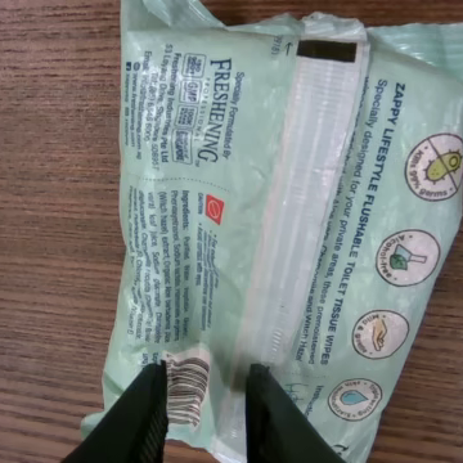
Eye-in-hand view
(1) How should the TCP move, along its own three axes, to reach the teal packet at (x=302, y=122)?
Solution: 19mm right, 57mm up, 10mm forward
(2) Could you tell me how far to the left or right the barcode at (x=188, y=372) is from the fingers?
Solution: 4mm left
(3) Give the along-axis distance from the fingertip plane to the barcode at (x=188, y=372).
Solution: 9mm
